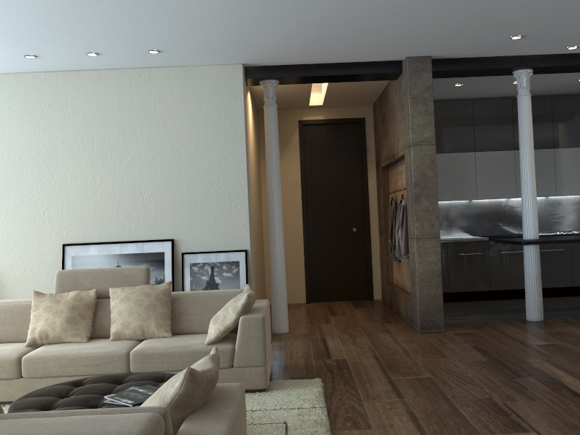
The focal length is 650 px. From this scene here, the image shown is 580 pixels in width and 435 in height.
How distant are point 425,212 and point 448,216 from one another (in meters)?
3.22

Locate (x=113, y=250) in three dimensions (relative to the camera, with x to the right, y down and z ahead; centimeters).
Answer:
(-188, 35, 696)

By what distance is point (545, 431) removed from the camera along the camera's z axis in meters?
3.69

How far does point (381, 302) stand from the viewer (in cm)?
963

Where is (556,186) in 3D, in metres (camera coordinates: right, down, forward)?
(4.01, -0.47, 9.65)

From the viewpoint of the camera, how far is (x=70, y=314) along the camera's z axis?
520 cm

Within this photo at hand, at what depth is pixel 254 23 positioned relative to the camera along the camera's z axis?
5.61 m

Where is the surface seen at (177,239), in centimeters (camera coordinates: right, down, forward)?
(-121, 24, 699)

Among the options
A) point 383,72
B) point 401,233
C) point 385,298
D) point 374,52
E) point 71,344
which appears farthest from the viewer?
point 385,298

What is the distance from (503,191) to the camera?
965cm

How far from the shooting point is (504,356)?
5649 mm

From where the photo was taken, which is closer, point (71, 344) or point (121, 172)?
point (71, 344)

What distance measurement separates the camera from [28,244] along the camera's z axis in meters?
6.99

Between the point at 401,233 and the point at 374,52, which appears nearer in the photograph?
the point at 374,52

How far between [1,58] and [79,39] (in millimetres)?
1055

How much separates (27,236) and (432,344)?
14.4 feet

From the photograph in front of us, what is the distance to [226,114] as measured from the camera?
6.99 m

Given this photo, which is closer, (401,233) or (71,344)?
(71,344)

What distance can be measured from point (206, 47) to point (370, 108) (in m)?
4.16

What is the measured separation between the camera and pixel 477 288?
30.3 ft

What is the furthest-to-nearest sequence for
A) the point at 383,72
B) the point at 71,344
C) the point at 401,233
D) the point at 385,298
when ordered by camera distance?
the point at 385,298
the point at 401,233
the point at 383,72
the point at 71,344

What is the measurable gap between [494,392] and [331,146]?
598 cm

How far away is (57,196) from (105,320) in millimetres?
2211
